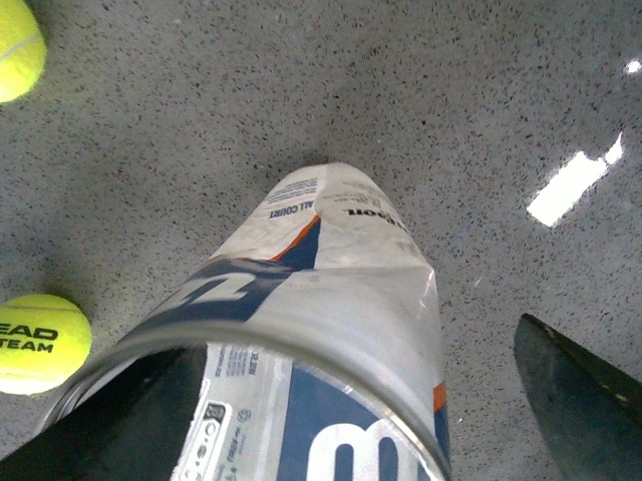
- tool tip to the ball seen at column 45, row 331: 242mm
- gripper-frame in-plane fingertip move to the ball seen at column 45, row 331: left by 185mm / down by 105mm
